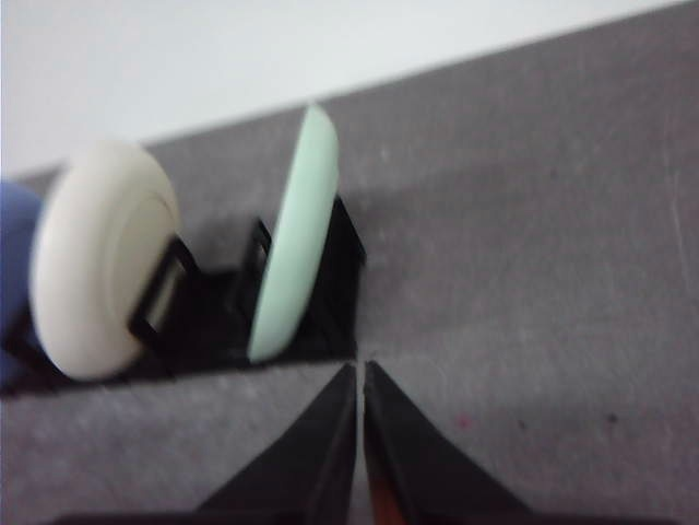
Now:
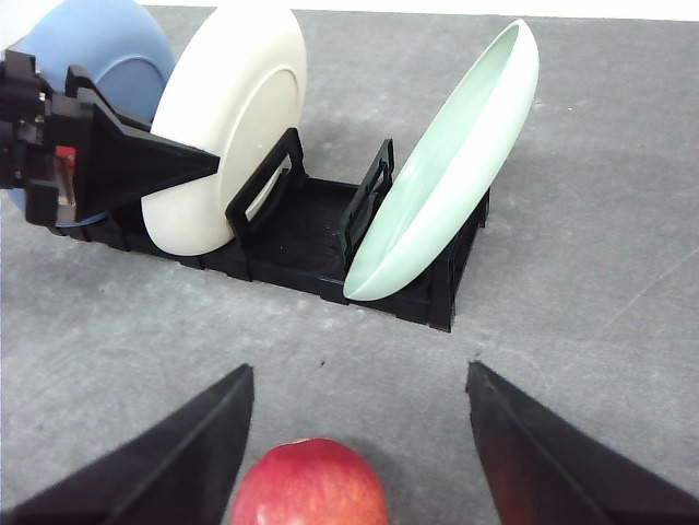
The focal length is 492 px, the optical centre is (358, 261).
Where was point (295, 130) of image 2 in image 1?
[178, 239]
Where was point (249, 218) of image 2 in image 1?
[155, 326]
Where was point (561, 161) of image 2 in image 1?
[413, 192]
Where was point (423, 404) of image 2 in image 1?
hidden
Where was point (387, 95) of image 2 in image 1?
[261, 184]
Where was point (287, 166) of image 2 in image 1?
[182, 272]
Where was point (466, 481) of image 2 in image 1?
hidden
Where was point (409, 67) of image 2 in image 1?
[274, 155]
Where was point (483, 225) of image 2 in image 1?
[363, 262]
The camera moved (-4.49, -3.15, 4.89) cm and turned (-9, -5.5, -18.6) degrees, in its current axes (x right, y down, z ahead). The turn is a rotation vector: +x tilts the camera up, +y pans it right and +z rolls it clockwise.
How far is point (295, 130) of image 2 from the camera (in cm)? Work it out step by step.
Match in image 1: (178, 239)
Lens distortion: small
Without the rotation = (178, 239) rotated by (9, 5.5, 18.6) degrees = (254, 114)
Parallax in x = 254 - 295 = -41 px
Pixels from centre = 254 - 358 = -104 px
Depth = (focal length * move right - pixels from centre * move ahead) / parallax = (492 * (-4.49) - (-104) * 4.89) / (-41) = (-2209.08 - (-508.56)) / (-41) = -1700.52 / (-41) = 41.5 cm
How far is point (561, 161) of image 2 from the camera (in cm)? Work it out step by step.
Match in image 1: (413, 192)
Lens distortion: small
Without the rotation = (413, 192) rotated by (9, 5.5, 18.6) degrees = (496, 141)
Parallax in x = 496 - 561 = -65 px
Pixels from centre = 496 - 358 = 138 px
Depth = (focal length * move right - pixels from centre * move ahead) / parallax = (492 * (-4.49) - 138 * 4.89) / (-65) = (-2209.08 - 674.82) / (-65) = -2883.9 / (-65) = 44.4 cm
